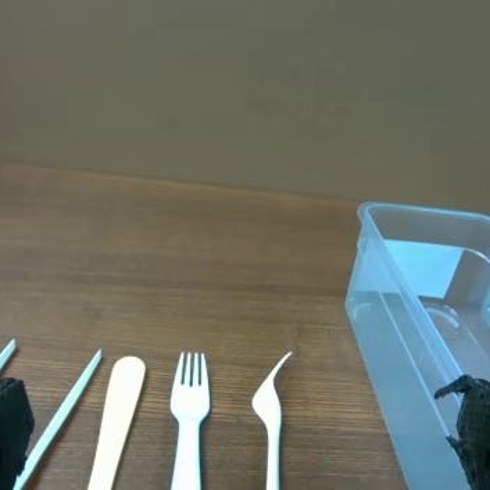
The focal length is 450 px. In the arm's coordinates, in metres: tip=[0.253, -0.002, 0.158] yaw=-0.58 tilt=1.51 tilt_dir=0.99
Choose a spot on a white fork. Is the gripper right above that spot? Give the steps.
White fork: at (192, 401)
Going straight down, the gripper lands: below the image
Offset right in the image ≈ -0.013 m
Offset up in the image ≈ 0.142 m
Image right, in the arm's axes = (cos(yaw), sin(yaw)) = (cos(-0.58), sin(-0.58)) = (0.836, -0.548)
Image up, in the arm's axes = (-sin(yaw), cos(yaw)) = (0.548, 0.836)
Move = offset right × image right + offset up × image up = -0.013 × (0.836, -0.548) + 0.142 × (0.548, 0.836) = (0.067, 0.126) m
Target = tip + move = (0.253, -0.002) + (0.067, 0.126) = (0.320, 0.124) m
Distance to move = √(0.067² + 0.126²) = 0.143 m
Lined up (within 0.02 m)? 0.143 ≥ 0.02, so no
